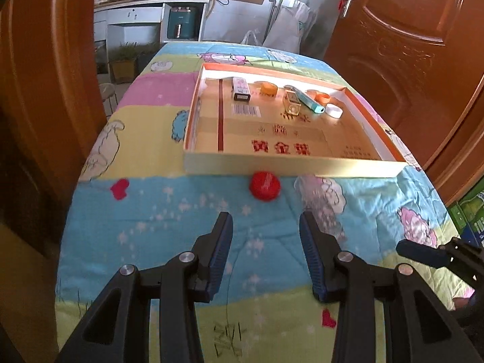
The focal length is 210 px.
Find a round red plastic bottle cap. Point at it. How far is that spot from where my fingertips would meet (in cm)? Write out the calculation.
Where the fingertips would meet: at (267, 217), depth ≈ 13.1 cm
Round red plastic bottle cap: at (265, 186), depth ≈ 19.6 cm
Ahead = object depth - fingertip depth = 19.6 - 13.1 = 6.5 cm
Right of the fingertips ≈ -0.2 cm
Down from the fingertips ≈ -1.4 cm
Distance = √(ahead² + right² + down²) = √(6.5² + (-0.2)² + (-1.4)²) = 6.7 cm
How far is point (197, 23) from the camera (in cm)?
130.9
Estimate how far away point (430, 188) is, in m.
0.294
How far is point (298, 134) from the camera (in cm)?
28.0
